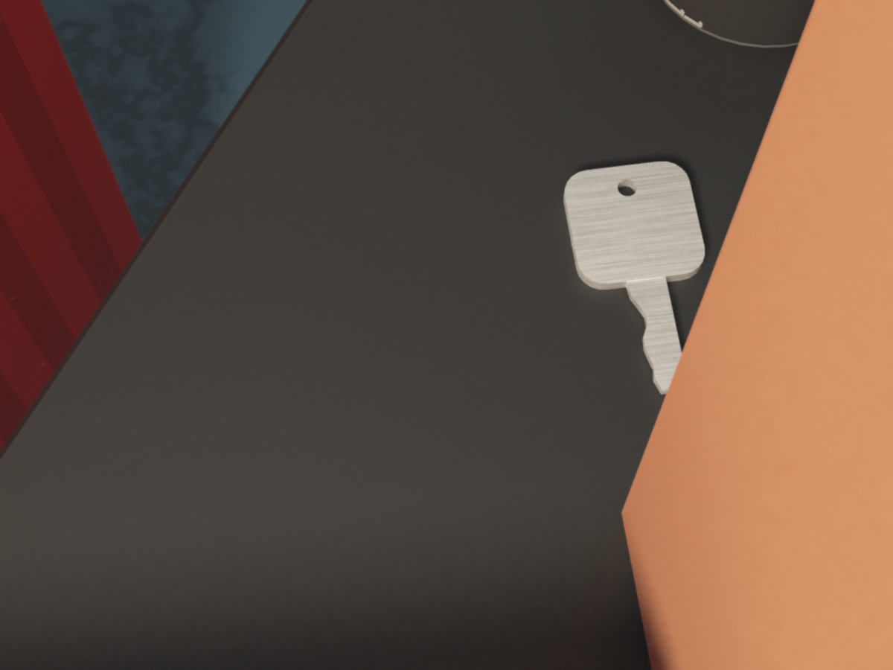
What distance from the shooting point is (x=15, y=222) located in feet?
2.716

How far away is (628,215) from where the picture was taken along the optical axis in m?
0.308

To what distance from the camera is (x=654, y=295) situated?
302 mm

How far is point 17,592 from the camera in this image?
0.281 meters

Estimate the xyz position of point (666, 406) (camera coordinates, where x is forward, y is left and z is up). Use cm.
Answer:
(22.9, -3.4, -1.1)

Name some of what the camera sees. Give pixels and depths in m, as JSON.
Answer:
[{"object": "key", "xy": [638, 245], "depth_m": 0.306}]

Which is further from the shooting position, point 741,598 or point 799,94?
point 741,598

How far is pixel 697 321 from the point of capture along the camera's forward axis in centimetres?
20.0

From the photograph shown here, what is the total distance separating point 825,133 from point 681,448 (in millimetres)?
92

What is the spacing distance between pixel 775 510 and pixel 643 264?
136 millimetres

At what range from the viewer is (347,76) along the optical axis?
325 millimetres

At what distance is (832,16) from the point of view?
0.431 ft

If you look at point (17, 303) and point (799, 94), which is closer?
point (799, 94)

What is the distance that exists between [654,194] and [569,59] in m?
0.039

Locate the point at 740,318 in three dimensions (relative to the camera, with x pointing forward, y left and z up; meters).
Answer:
(0.177, -0.035, 0.002)

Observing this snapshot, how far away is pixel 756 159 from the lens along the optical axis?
16.1 cm

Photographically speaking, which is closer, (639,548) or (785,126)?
(785,126)
